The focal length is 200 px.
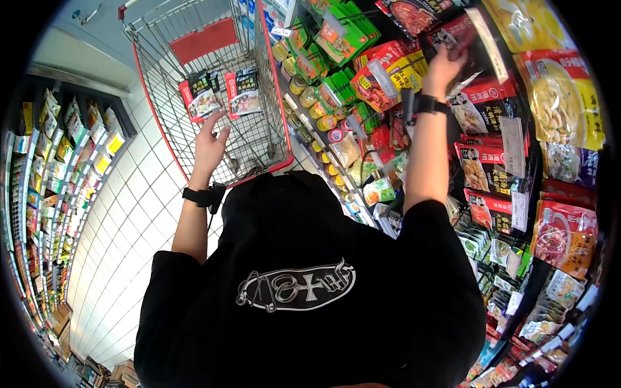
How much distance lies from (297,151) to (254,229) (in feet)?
3.942

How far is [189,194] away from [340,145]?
821mm

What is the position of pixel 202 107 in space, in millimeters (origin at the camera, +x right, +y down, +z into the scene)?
(-468, -382, 747)

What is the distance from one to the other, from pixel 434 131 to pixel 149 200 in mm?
1736

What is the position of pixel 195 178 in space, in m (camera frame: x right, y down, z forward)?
(-0.225, -0.030, 0.358)

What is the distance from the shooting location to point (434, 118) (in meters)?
0.298

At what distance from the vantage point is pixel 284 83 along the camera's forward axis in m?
0.908

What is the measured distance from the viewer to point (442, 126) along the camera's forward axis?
0.298 meters

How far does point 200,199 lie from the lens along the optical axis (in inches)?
14.21

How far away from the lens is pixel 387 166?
1.069m

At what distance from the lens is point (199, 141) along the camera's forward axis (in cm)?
36.5

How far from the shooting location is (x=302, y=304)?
18.9cm

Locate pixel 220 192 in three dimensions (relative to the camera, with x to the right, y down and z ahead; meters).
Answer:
(-0.193, -0.003, 0.417)

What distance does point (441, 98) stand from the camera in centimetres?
28.4

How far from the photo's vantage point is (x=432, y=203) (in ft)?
1.007

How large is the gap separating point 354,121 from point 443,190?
0.464 meters

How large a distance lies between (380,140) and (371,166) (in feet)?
0.877
